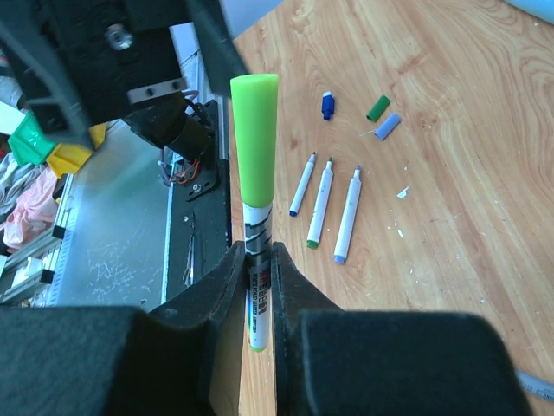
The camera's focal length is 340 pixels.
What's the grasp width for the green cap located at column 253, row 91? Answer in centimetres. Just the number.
1.1
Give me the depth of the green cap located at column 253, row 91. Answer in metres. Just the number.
0.084
